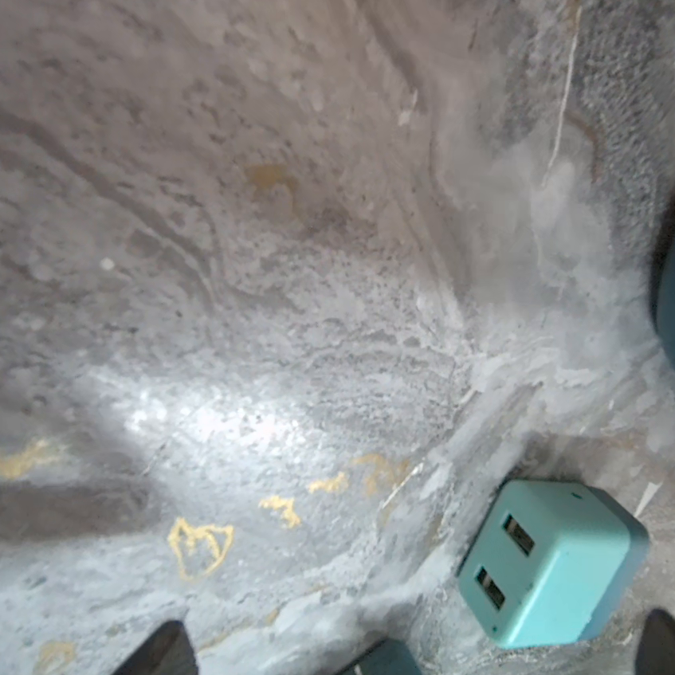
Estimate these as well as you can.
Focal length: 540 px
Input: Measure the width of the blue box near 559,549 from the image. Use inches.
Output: 1.9 in
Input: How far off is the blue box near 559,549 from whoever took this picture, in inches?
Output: 5.6 in
